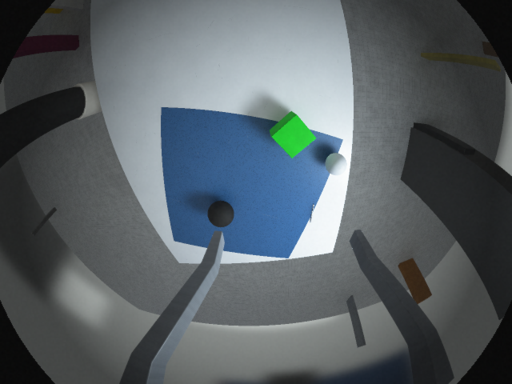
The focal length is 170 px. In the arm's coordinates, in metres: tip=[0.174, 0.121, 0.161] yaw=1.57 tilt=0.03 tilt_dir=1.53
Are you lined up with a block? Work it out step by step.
Block: pixel (292, 134)
Going straight down, the gripper lands at: (268, 130)
Offset right in the picture: about 0.035 m
Offset up in the picture: about 0.004 m
Picture right, in the arm's axes = (cos(yaw), sin(yaw)) = (cos(1.57), sin(1.57)) = (0.001, 1.000)
Picture up, in the arm's axes = (-sin(yaw), cos(yaw)) = (-1.000, 0.001)
Move = offset right * picture right + offset up * picture up = 0.035 * (0.001, 1.000) + 0.004 * (-1.000, 0.001) = (-0.004, 0.035) m
New position = tip + move = (0.174, 0.121) + (-0.004, 0.035) = (0.170, 0.156) m
Distance to move = sqrt((-0.004)^2 + 0.035^2) = 0.035 m
Lined up (within 0.02 m)? 0.035 >= 0.02, so no
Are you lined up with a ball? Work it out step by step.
Ball: pixel (336, 164)
Going straight down, the gripper lands at: (268, 130)
Offset right in the picture: about 0.120 m
Offset up in the picture: about -0.046 m
Picture right, in the arm's axes = (cos(yaw), sin(yaw)) = (cos(1.57), sin(1.57)) = (0.001, 1.000)
Picture up, in the arm's axes = (-sin(yaw), cos(yaw)) = (-1.000, 0.001)
Move = offset right * picture right + offset up * picture up = 0.120 * (0.001, 1.000) + (-0.046) * (-1.000, 0.001) = (0.046, 0.120) m
New position = tip + move = (0.174, 0.121) + (0.046, 0.120) = (0.220, 0.241) m
Distance to move = sqrt(0.046^2 + 0.120^2) = 0.129 m
Lined up (within 0.02 m)? 0.129 >= 0.02, so no
